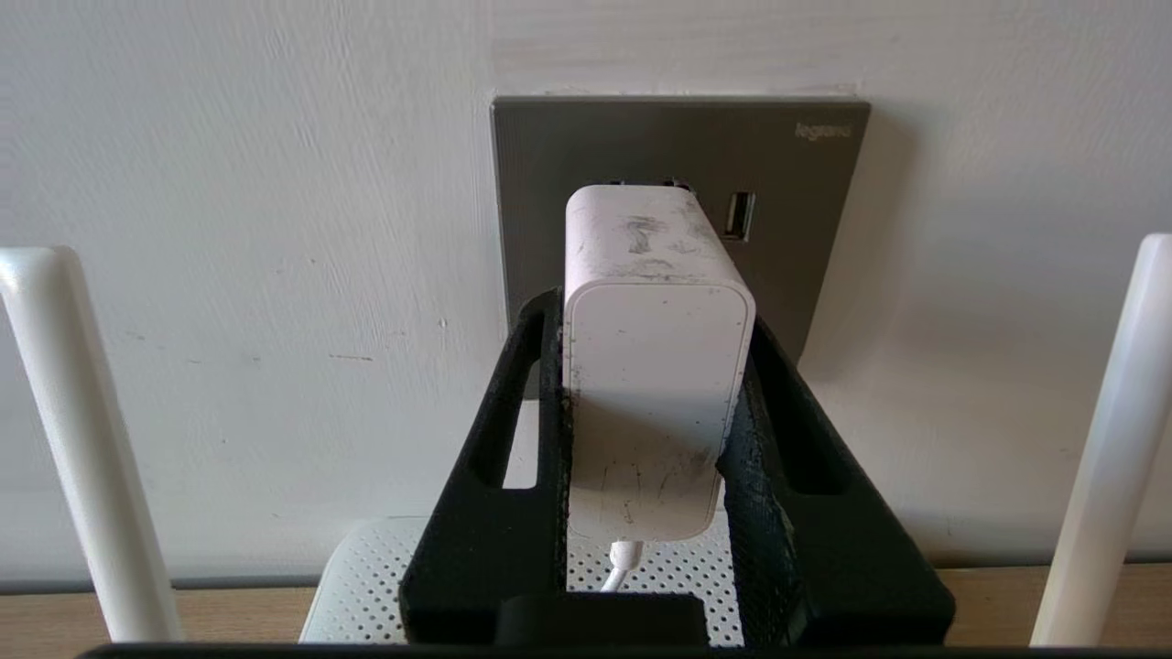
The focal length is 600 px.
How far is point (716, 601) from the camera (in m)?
0.200
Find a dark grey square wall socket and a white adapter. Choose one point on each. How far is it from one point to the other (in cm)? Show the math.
Dark grey square wall socket: at (758, 152), depth ≈ 14.3 cm
White adapter: at (661, 309), depth ≈ 9.0 cm
Difference in the image plane ≈ 5.0 cm
Depth difference = 14.3 - 9.0 = 5.3 cm
Straight-line distance = √(difference in the image plane² + depth difference²) = √(5.0² + 5.3²) = 7.3 cm
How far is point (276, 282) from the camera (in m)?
0.168
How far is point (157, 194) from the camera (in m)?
0.153
